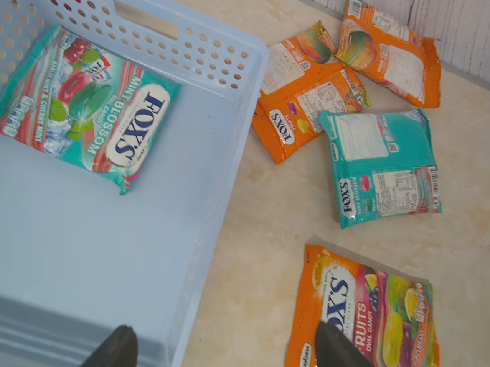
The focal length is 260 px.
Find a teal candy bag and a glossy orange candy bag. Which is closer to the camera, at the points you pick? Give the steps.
Teal candy bag: pixel (384, 166), depth ≈ 30.9 cm
Glossy orange candy bag: pixel (376, 304), depth ≈ 27.4 cm
Depths: 27.4 < 30.9
Closer: glossy orange candy bag
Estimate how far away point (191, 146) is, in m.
0.29
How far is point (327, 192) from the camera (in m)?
0.32
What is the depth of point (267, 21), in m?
0.36
